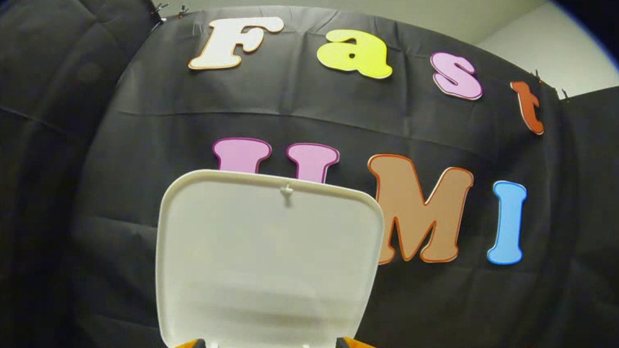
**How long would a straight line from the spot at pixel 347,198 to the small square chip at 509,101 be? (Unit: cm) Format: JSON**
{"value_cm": null}

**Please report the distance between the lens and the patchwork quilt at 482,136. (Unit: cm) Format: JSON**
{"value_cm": null}

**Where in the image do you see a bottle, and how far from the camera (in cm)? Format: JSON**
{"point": null, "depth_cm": null}

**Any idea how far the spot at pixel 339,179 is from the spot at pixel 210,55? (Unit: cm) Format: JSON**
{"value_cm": 58.0}

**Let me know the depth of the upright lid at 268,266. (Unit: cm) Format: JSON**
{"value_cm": 17.8}

